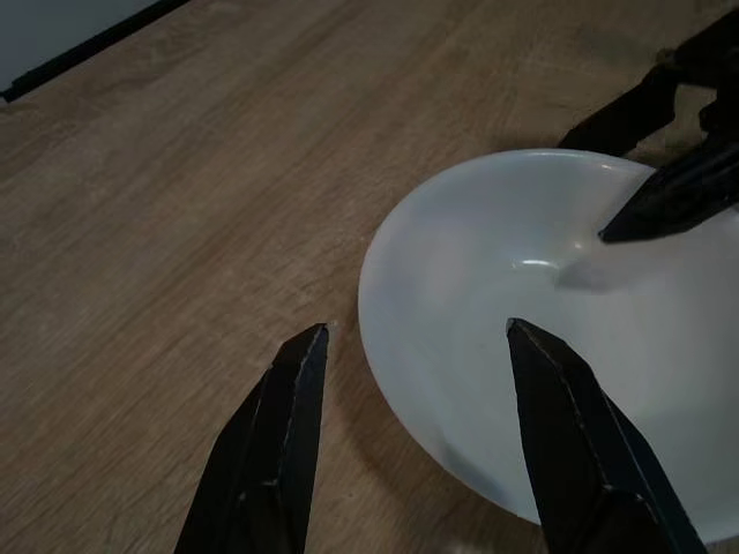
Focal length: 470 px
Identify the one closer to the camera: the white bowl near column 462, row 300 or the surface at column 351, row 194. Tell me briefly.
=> The white bowl near column 462, row 300, by the look of it.
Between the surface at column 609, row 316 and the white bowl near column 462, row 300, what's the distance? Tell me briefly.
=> 6.1 centimetres
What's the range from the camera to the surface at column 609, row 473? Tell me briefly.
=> Close to 6.5 centimetres.
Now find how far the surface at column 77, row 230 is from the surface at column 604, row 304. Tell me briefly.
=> Just about 27.5 centimetres.
